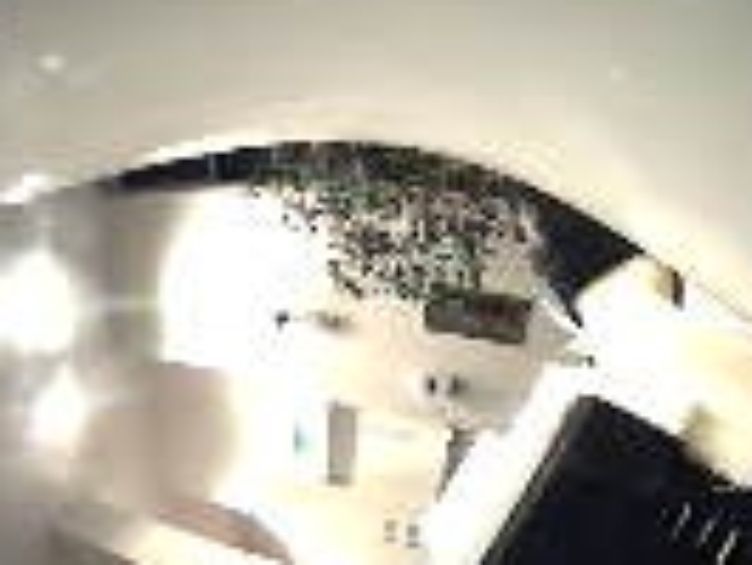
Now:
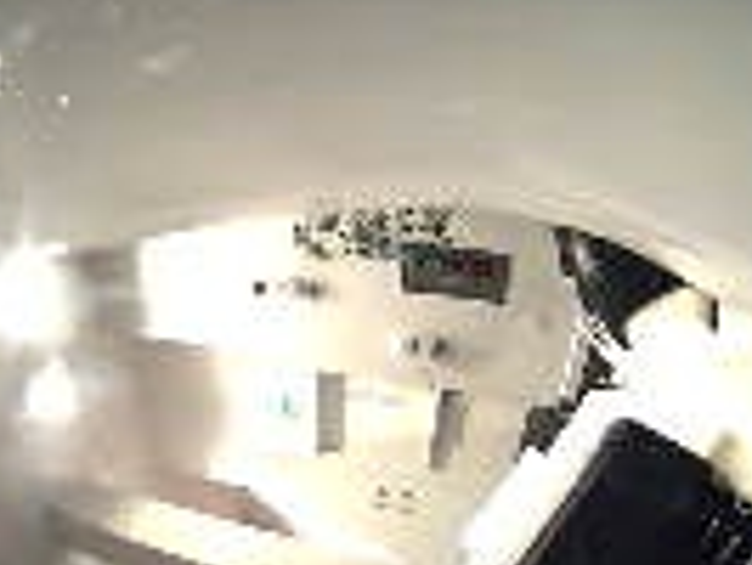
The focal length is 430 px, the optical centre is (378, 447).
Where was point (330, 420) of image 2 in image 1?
[341, 453]
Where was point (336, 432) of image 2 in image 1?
[346, 465]
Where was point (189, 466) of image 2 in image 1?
[194, 491]
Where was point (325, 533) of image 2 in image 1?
[329, 564]
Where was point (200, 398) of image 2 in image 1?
[211, 424]
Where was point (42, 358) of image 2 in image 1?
[50, 372]
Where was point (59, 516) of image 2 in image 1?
[60, 533]
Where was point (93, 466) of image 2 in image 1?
[97, 485]
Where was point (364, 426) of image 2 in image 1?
[375, 460]
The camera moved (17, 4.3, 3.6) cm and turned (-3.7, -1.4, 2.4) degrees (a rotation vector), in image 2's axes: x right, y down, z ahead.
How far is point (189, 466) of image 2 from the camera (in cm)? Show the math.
Same point in image 1: (194, 491)
Lens distortion: too large to triangulate
Depth ≈ 420.5 cm
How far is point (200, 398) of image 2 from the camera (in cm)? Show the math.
Same point in image 1: (211, 424)
Lens distortion: too large to triangulate
Depth ≈ 378.8 cm
